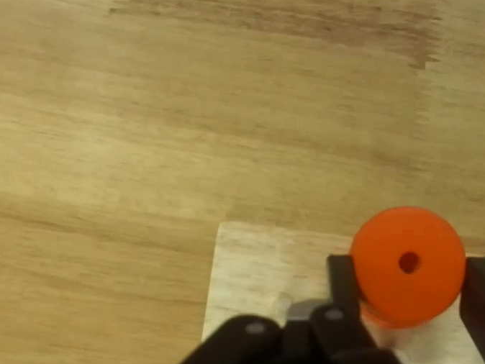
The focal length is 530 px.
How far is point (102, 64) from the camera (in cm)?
20.8
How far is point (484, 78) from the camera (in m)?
0.23
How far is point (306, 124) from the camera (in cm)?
21.4
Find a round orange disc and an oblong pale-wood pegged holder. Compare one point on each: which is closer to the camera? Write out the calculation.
Round orange disc: pixel (409, 293), depth ≈ 16.0 cm
Oblong pale-wood pegged holder: pixel (253, 271), depth ≈ 20.3 cm
Compare the depths: 16.0 < 20.3
Answer: round orange disc
